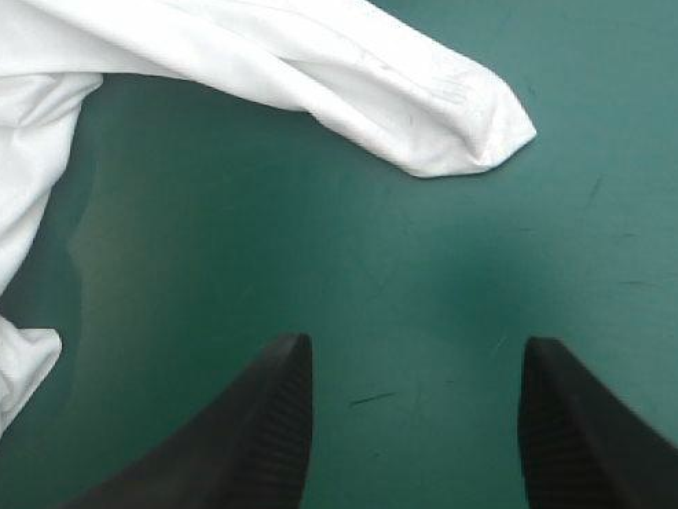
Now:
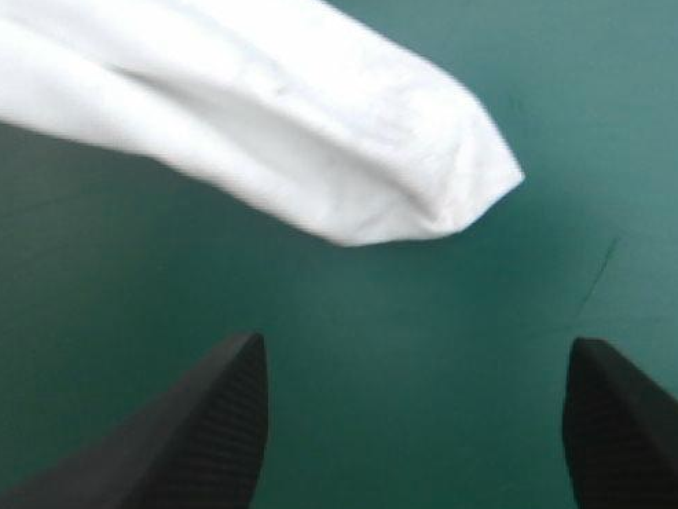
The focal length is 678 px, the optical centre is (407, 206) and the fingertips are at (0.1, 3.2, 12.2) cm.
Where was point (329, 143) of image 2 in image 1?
[413, 102]
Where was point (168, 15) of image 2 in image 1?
[316, 25]
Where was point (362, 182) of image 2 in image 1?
[431, 131]
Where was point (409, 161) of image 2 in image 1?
[464, 113]
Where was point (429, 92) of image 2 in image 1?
[476, 77]
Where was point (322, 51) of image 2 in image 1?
[409, 50]
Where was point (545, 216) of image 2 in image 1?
[551, 161]
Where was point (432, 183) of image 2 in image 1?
[477, 130]
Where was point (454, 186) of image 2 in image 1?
[491, 136]
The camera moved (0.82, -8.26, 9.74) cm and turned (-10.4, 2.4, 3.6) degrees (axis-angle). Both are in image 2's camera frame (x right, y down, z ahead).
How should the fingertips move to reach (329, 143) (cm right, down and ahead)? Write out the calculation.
In image 1: (413, 102)
Lens distortion: small
With the camera's turn undone = (413, 102) rotated by (10.4, -2.4, -3.6) degrees = (373, -28)
Parallax in y = -28 - 143 = -171 px
Pixels from centre = -28 - 206 = -234 px
Depth = (focal length * move down - pixels from centre * move ahead) / parallax = (678 * (-8.26) - (-234) * 9.74) / (-171) = (-5600.28 - (-2279.16)) / (-171) = -3321.12 / (-171) = 19.4 cm
Right of the camera = (x - centre x) * depth / focal length = (329 - 407) * 19.4 / 678 = -2.2 cm
Down from the camera = (y - centre y) * depth / focal length = (143 - 206) * 19.4 / 678 = -1.8 cm
From the fingertips = (right, down, depth) - fingertips = (-2.2, -1.8, 19.4) - (0.1, 3.2, 12.2) = (-2.3, -5.0, 7.2) cm
Is that point where the fingertips would close? no
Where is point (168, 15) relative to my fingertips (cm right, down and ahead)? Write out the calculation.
In image 1: (316, 25)
Lens distortion: small
With the camera's turn undone = (316, 25) rotated by (10.4, -2.4, -3.6) degrees = (263, -109)
Parallax in y = -109 - 15 = -124 px
Pixels from centre = -109 - 206 = -315 px
Depth = (focal length * move down - pixels from centre * move ahead) / parallax = (678 * (-8.26) - (-315) * 9.74) / (-124) = (-5600.28 - (-3068.1)) / (-124) = -2532.18 / (-124) = 20.4 cm
Right of the camera = (x - centre x) * depth / focal length = (168 - 407) * 20.4 / 678 = -7.2 cm
Down from the camera = (y - centre y) * depth / focal length = (15 - 206) * 20.4 / 678 = -5.7 cm
From the fingertips = (right, down, depth) - fingertips = (-7.2, -5.7, 20.4) - (0.1, 3.2, 12.2) = (-7.3, -8.9, 8.2) cm
Is that point where the fingertips would close? no
